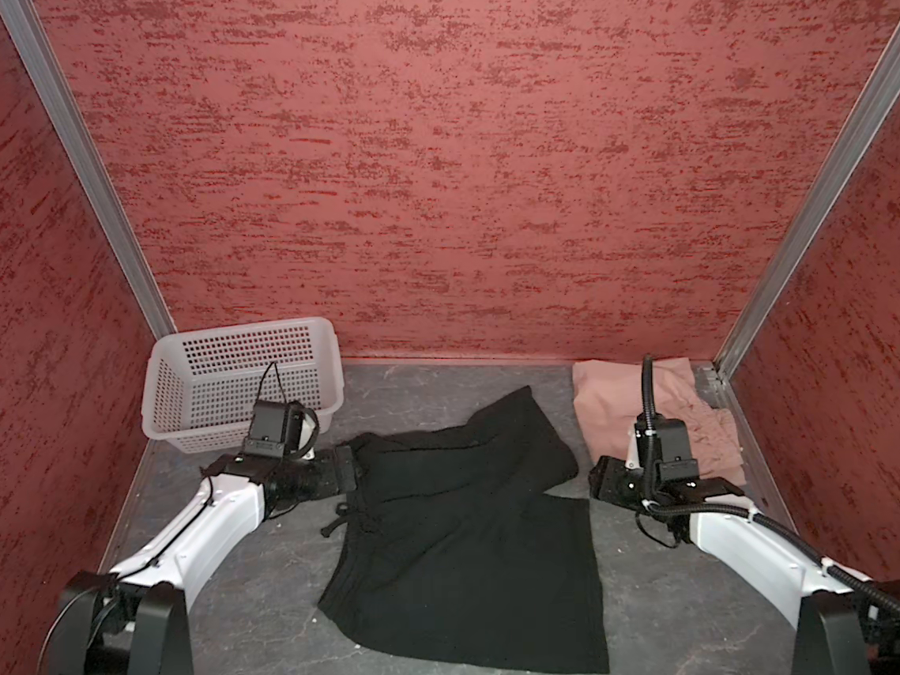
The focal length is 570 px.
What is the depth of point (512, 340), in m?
1.229
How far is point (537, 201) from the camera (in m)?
0.972
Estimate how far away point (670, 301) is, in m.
1.147
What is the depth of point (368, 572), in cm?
90.0
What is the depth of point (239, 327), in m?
1.171
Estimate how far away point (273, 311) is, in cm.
116.5
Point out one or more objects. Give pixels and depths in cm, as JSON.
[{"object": "black shorts", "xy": [465, 540], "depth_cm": 95.2}]
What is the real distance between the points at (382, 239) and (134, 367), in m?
0.541
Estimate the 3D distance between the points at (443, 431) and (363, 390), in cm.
20.3
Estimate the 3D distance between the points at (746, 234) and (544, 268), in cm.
36.1
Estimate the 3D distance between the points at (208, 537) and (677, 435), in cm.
55.4
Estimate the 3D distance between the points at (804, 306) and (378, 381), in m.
0.813
